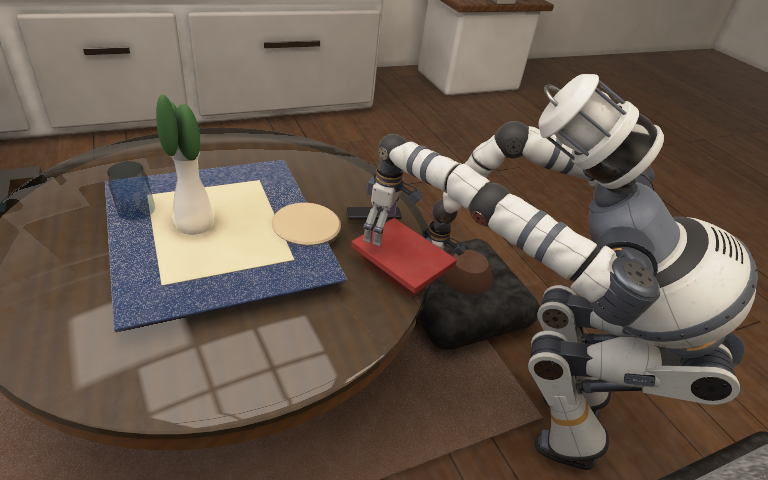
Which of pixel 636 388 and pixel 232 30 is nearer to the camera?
pixel 636 388

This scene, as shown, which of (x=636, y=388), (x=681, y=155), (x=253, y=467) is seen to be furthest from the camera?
(x=681, y=155)

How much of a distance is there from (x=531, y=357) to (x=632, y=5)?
12.865 feet

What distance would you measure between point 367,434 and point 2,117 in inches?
82.76

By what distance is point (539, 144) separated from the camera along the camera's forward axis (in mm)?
1239

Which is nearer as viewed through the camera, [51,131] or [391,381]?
[391,381]

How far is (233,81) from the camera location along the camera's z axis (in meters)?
2.583

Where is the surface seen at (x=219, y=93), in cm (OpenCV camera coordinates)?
(-81.3, -72.4, 259.2)

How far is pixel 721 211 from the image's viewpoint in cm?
259.3

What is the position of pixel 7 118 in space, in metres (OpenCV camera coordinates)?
(-1.641, -0.530, 2.286)

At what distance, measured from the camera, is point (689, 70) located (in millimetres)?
4254

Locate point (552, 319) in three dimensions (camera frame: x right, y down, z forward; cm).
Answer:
(44.7, 21.1, 139.1)

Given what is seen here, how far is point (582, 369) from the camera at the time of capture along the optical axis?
124.3 centimetres

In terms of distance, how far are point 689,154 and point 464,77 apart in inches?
54.81

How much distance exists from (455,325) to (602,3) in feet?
11.344

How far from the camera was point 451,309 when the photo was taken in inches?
66.29

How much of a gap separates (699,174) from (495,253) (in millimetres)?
1661

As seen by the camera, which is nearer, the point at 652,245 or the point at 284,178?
the point at 652,245

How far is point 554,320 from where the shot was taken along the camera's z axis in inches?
54.74

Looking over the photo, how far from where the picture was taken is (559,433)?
4.485ft

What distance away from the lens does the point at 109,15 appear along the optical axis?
7.231 feet

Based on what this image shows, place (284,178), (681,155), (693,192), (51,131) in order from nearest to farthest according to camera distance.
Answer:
1. (284,178)
2. (51,131)
3. (693,192)
4. (681,155)

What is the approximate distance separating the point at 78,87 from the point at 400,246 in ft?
6.062
